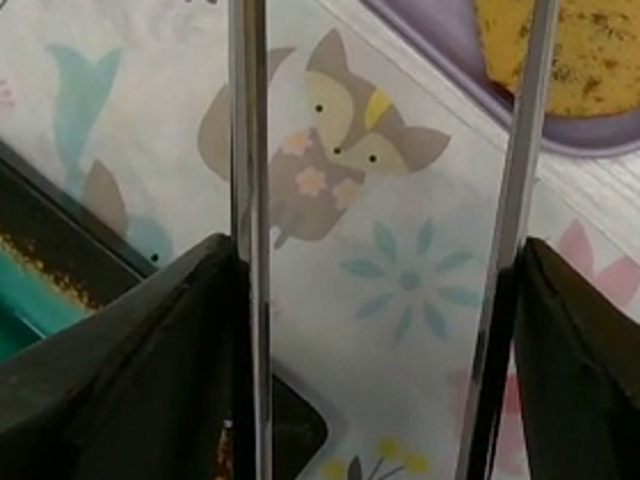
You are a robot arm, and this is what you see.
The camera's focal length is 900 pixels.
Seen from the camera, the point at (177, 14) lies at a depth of 0.275m.
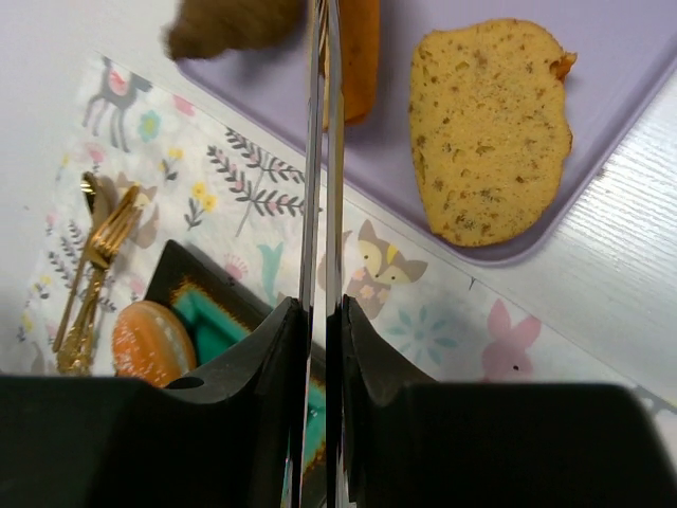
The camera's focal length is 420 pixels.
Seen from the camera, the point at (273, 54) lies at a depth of 0.287m.
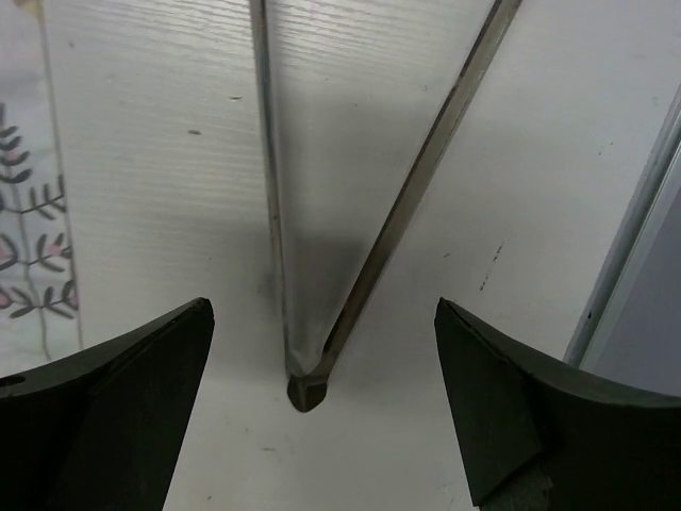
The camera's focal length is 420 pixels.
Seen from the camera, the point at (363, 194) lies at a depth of 0.183m.
